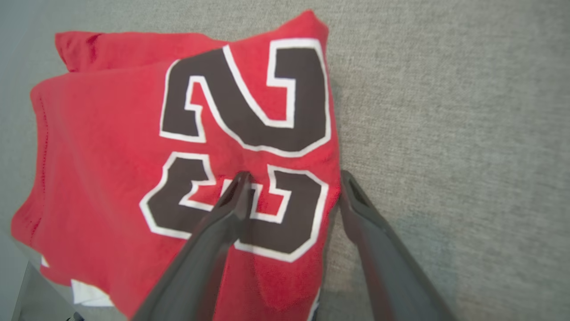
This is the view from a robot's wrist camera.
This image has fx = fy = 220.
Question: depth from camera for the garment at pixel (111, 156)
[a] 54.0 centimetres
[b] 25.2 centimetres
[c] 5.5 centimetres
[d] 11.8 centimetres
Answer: [d] 11.8 centimetres

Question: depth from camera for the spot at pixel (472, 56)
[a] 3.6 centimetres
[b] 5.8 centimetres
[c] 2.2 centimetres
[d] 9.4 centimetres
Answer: [d] 9.4 centimetres

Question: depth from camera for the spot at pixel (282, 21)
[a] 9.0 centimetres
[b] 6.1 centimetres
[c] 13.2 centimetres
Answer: [c] 13.2 centimetres

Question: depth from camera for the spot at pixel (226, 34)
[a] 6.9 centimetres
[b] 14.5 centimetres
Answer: [b] 14.5 centimetres

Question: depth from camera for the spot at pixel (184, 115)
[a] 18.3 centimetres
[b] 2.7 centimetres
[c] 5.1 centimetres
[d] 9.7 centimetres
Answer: [d] 9.7 centimetres

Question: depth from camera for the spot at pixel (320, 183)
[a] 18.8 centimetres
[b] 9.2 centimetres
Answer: [b] 9.2 centimetres

